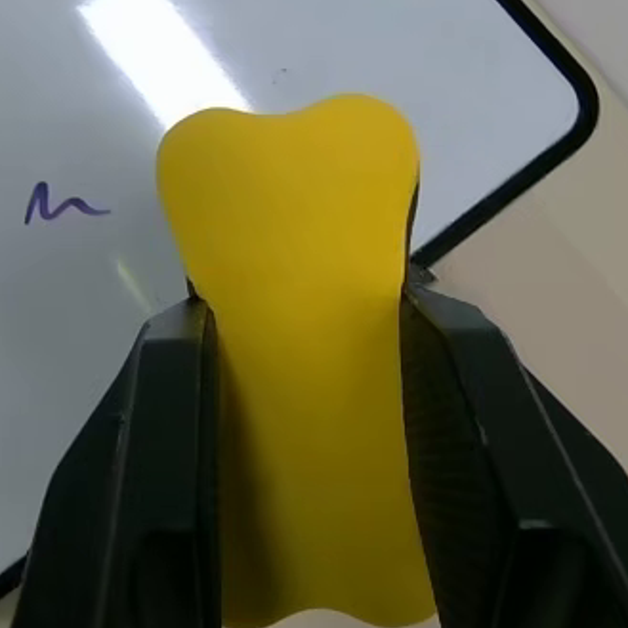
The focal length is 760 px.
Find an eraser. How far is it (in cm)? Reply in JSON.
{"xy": [310, 346], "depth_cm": 9.3}
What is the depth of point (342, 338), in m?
0.093
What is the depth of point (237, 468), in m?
0.091
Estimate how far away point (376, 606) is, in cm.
9.2
